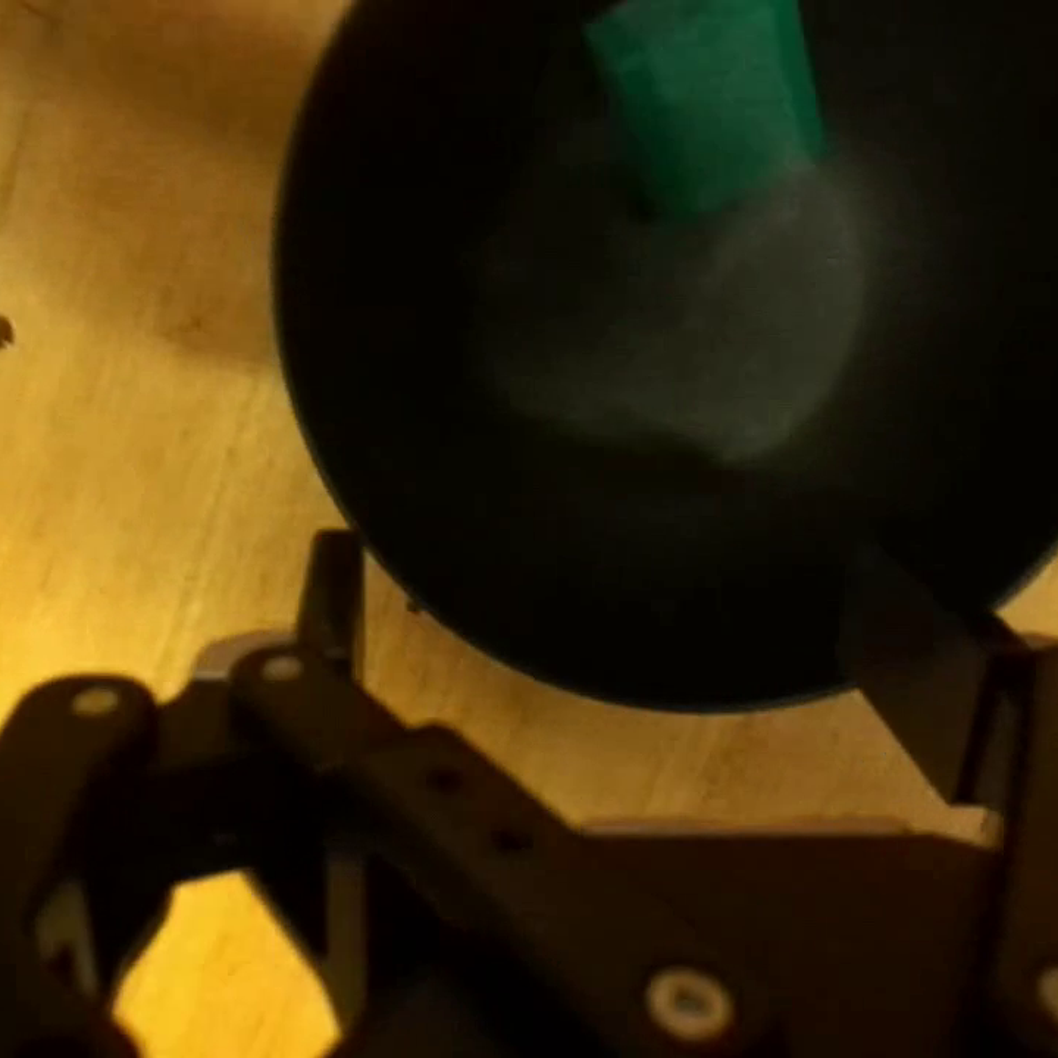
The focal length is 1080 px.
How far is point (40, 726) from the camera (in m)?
0.107
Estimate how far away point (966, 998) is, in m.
0.074
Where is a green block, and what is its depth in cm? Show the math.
Location: (717, 103)
Opposite edges: (615, 117), (813, 78)
Apparent span = sqrt((813 - 615)**2 + (117 - 78)**2) = 202 px
Actual span ~ 4.7 cm
Depth = focal length * actual span / apparent span = 1080 * 4.7 / 202 = 25.1 cm
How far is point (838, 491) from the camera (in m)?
0.268
